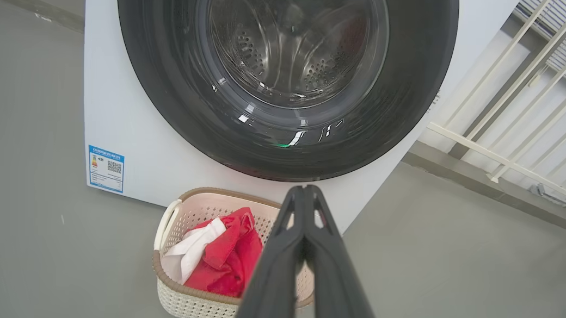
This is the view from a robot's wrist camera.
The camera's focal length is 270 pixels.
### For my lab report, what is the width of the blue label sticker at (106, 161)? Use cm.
7.2

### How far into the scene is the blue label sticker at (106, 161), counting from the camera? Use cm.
51.4

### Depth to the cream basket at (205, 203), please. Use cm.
53.4

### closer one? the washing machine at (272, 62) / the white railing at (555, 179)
washing machine

